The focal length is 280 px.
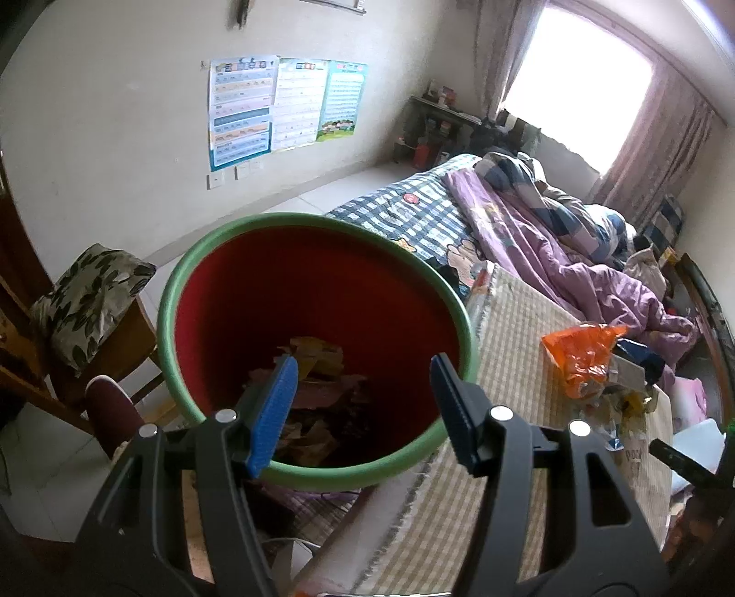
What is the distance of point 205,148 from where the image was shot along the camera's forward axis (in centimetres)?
108.1

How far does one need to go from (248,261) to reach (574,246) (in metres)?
1.52

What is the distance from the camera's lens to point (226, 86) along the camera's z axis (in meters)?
0.94

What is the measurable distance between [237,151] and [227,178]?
0.520 feet

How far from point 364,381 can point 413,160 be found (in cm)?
273.0

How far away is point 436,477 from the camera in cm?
18.5

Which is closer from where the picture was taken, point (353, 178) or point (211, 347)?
point (211, 347)

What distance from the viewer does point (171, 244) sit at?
1.23m

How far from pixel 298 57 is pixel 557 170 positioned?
8.018 ft

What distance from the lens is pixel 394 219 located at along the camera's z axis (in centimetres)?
101.1

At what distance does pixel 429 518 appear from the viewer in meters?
0.16

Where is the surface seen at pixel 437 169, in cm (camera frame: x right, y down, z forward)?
(41.7, -69.5, 151.3)

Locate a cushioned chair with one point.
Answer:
(87, 299)

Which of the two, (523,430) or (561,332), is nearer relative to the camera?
(523,430)

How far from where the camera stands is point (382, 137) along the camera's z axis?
90.93 inches

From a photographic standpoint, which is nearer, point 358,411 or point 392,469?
point 392,469

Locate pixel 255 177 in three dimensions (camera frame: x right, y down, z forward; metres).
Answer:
(-0.649, -0.649, 1.477)

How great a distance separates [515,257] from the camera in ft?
3.33
